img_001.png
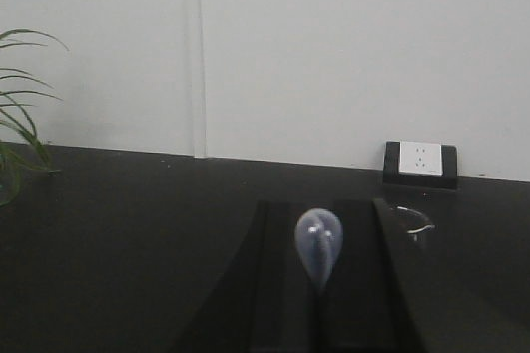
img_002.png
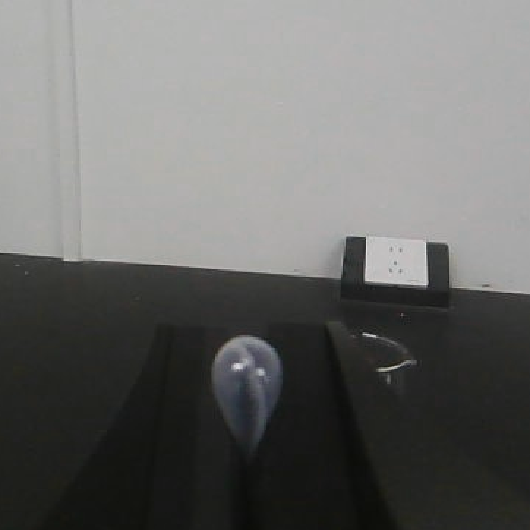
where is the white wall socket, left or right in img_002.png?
Right.
